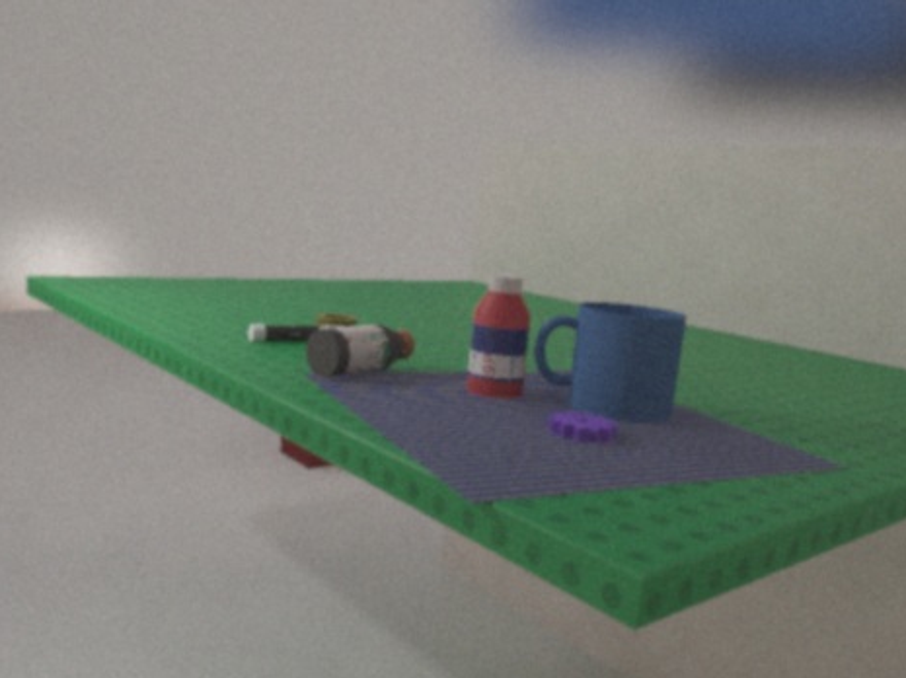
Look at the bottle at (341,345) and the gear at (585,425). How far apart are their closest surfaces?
Roughly 19.5 cm.

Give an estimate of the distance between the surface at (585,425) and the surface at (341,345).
Roughly 23.7 cm.

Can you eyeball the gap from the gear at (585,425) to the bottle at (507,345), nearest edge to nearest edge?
Roughly 8.2 cm.

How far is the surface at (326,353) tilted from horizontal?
Roughly 90 degrees.

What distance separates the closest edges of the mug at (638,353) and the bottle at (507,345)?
Roughly 1.0 cm.

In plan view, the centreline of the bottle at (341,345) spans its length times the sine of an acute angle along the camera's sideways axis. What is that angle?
Roughly 39 degrees.

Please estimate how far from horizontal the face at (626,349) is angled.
Roughly 90 degrees.

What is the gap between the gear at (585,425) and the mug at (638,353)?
Roughly 3.5 cm.

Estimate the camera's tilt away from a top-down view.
Roughly 81 degrees.

